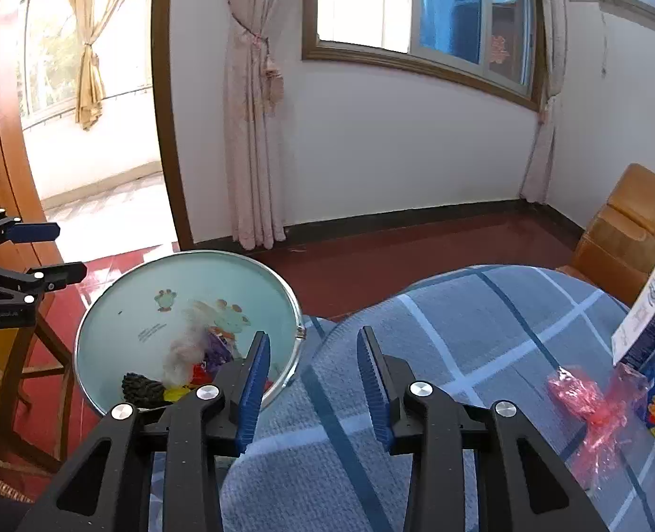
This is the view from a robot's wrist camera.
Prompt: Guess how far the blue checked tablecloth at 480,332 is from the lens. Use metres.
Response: Approx. 0.23 meters.

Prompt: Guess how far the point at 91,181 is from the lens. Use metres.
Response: Approx. 2.04 meters.

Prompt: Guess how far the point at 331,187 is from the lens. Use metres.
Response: Approx. 1.33 meters.

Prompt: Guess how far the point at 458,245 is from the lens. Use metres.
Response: Approx. 1.58 meters.

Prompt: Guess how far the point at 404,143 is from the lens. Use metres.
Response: Approx. 1.34 meters.

